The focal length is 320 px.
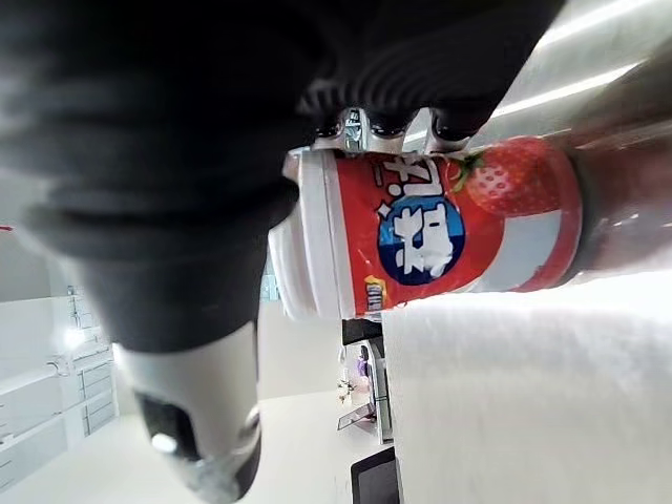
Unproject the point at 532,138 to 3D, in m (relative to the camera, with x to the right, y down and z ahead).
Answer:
(0.072, -0.045, 0.111)

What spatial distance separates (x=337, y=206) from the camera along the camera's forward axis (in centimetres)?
9.3

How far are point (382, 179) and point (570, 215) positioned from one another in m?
0.059

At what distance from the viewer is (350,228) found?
0.093 metres

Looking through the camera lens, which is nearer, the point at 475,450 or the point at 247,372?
the point at 247,372

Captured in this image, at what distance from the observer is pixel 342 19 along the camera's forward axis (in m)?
0.049

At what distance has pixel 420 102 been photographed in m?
0.079

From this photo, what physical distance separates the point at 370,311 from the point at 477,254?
1.50 inches

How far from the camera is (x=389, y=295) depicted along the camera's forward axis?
0.099m

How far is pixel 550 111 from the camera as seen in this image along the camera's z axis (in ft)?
0.425

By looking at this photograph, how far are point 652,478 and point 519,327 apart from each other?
0.074 m

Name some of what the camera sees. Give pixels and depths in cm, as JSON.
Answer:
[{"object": "gum jar", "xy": [431, 228], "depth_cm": 9.6}]

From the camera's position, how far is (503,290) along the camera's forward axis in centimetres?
11.2

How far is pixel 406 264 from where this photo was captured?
0.316ft

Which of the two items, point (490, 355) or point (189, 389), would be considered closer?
point (189, 389)

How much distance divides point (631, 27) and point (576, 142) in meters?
0.034

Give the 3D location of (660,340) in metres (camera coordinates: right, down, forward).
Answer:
(0.095, 0.022, 0.089)
